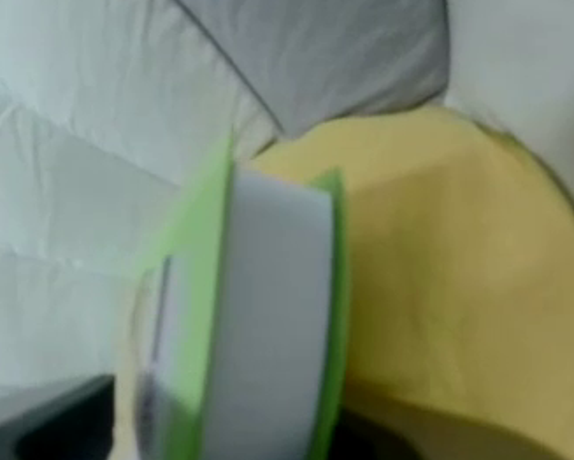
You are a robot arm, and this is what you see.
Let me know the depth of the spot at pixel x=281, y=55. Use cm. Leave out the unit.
14.9
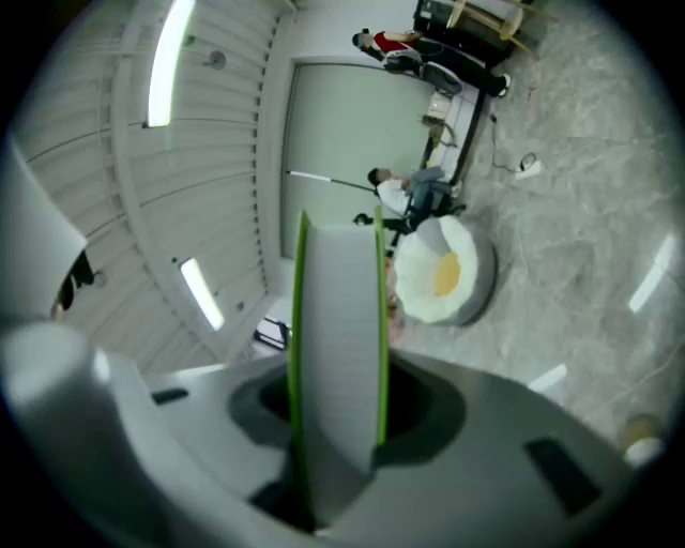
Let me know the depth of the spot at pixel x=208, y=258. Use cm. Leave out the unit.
169.9
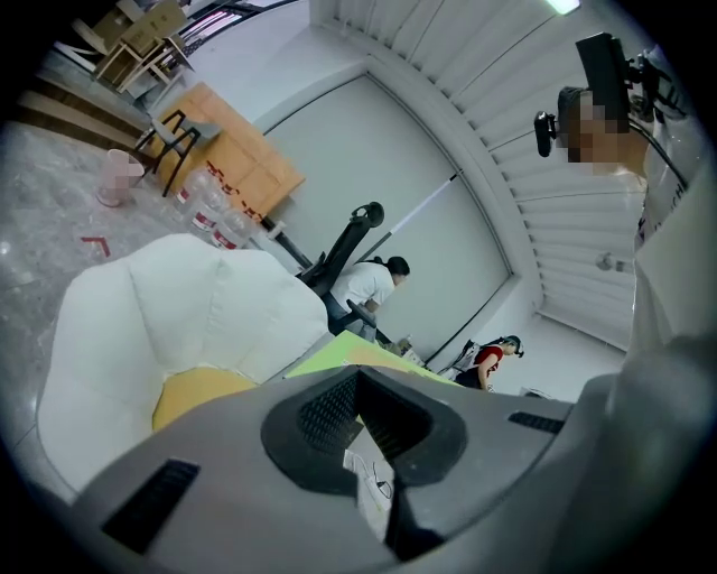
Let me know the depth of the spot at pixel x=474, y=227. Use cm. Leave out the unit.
171.5
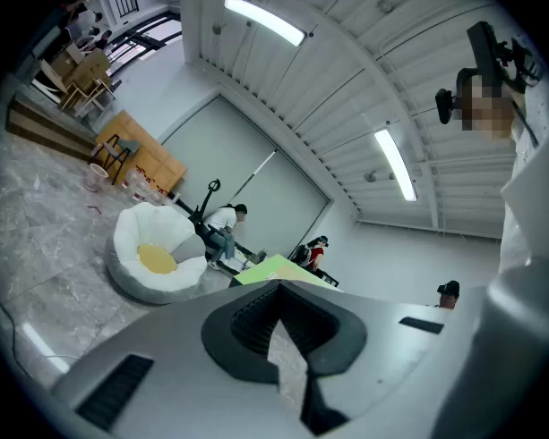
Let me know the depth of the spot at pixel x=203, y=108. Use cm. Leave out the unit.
190.1
